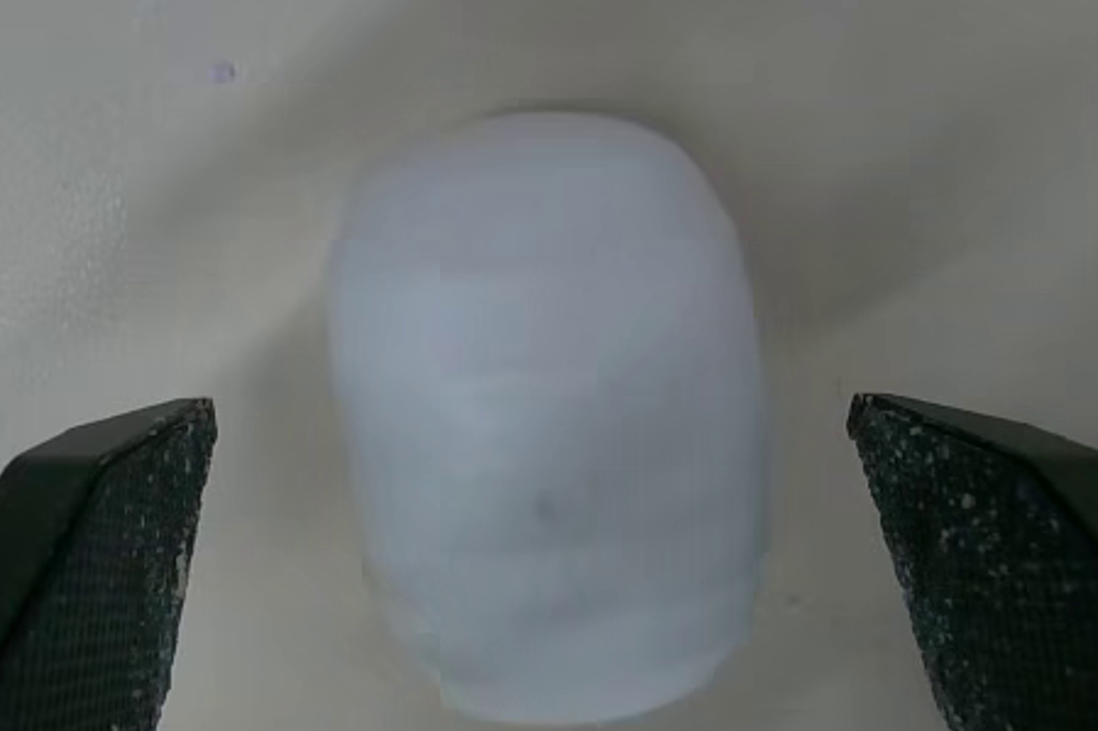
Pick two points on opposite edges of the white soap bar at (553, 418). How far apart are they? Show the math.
True size ≈ 4.0 cm
Edges: (348, 456), (765, 380)
Size in pixels = √((765 − 348)² + (456 − 380)²) = 424 px
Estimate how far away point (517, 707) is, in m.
0.087
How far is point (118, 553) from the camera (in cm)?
7.5
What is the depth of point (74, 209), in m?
0.110
